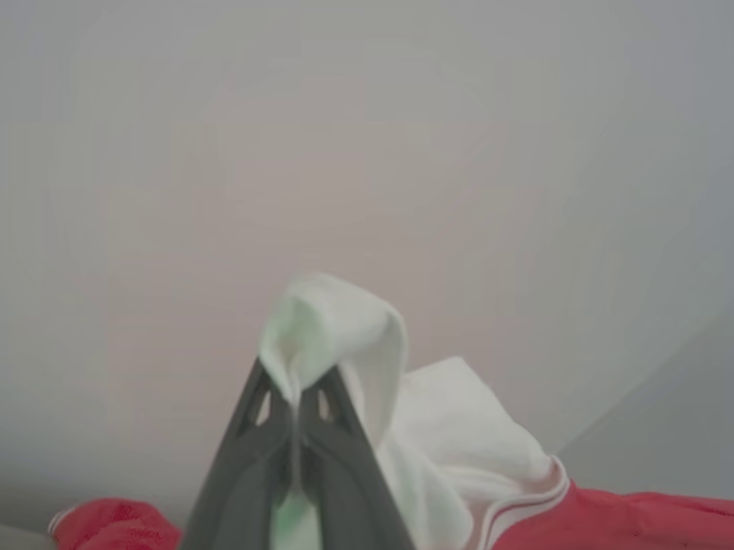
**distance camera the point at <57, 320>
Answer in cm. Just the number.**
36.4

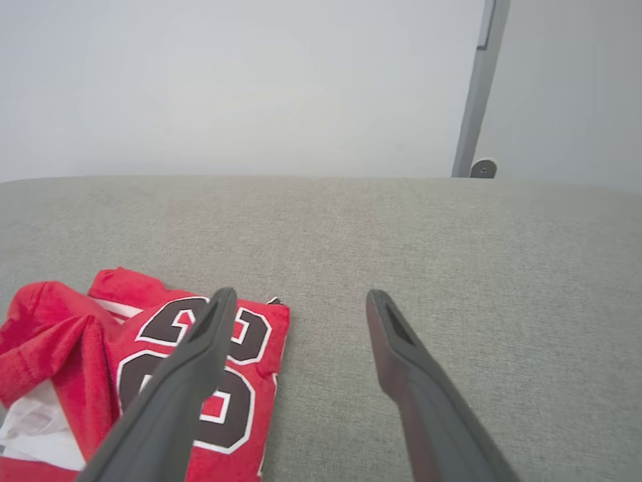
**distance camera the garment located at <70, 355>
Answer in cm. Just the number.**
18.7

